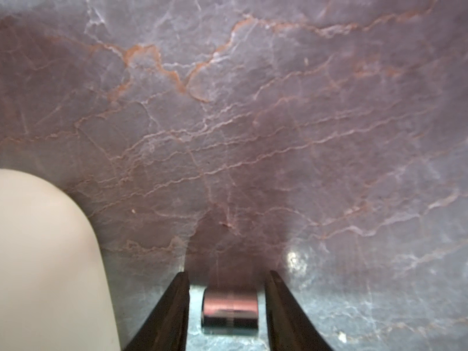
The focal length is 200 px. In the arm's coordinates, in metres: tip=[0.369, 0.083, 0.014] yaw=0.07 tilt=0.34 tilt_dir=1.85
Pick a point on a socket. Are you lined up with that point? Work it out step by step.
Socket: at (230, 309)
Where the gripper would land: (225, 284)
Gap right in the picture ≈ 0.003 m
Gap up in the picture ≈ -0.004 m
Picture right, in the arm's axes = (cos(yaw), sin(yaw)) = (cos(0.07), sin(0.07)) = (0.998, 0.070)
Picture up, in the arm's axes = (-sin(yaw), cos(yaw)) = (-0.070, 0.998)
Move = gap right * picture right + gap up * picture up = 0.003 * (0.998, 0.070) + (-0.004) * (-0.070, 0.998) = (0.003, -0.004) m
Goal = tip + move = (0.369, 0.083) + (0.003, -0.004) = (0.372, 0.079) m
Distance to move = sqrt(0.003^2 + (-0.004)^2) = 0.005 m
Lined up (within 0.02 m)? 0.005 < 0.02, so yes
